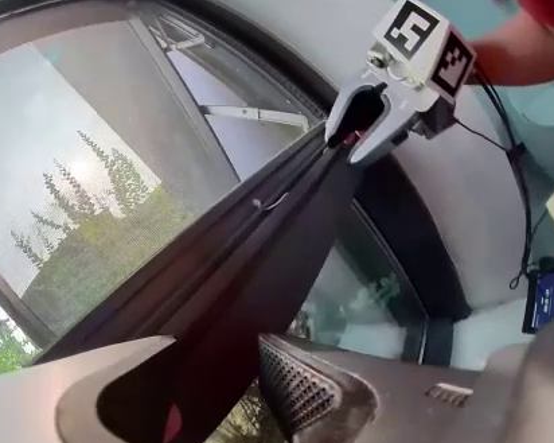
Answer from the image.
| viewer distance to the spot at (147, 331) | 11 centimetres |
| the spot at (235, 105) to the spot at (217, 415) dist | 62 centimetres |
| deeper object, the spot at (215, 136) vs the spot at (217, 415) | the spot at (215, 136) |
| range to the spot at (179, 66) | 49 centimetres |
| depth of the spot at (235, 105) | 52 centimetres |
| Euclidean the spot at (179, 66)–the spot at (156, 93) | 11 centimetres |
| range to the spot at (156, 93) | 49 centimetres |
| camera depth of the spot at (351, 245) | 62 centimetres |
